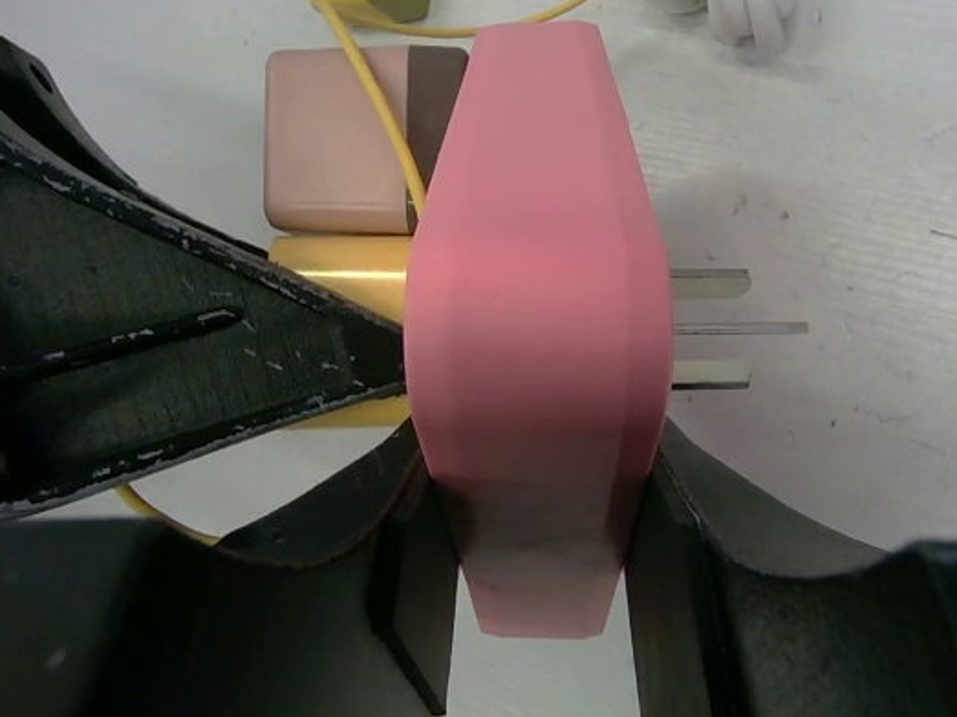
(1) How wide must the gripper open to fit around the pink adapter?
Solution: Around 3.0cm across.
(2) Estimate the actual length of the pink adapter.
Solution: Somewhere around 13.2cm.
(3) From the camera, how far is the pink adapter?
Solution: The depth is 8.1cm.
